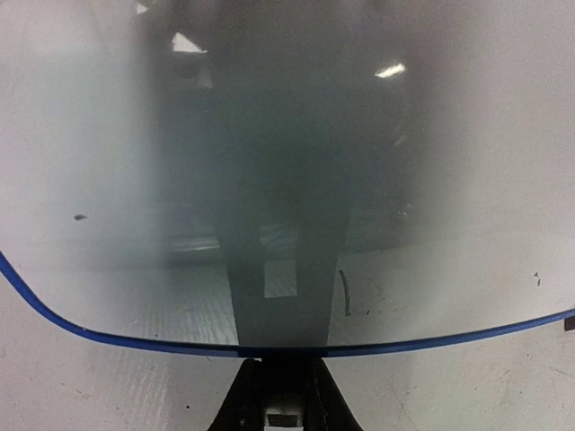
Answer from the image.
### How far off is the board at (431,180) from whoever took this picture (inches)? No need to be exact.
5 inches

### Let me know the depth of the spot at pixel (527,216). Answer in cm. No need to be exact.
12 centimetres

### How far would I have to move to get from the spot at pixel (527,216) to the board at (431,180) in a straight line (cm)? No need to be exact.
6 centimetres

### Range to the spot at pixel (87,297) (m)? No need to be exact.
0.11 metres

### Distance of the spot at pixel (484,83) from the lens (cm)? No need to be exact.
13 centimetres

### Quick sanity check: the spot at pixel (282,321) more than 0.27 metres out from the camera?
No

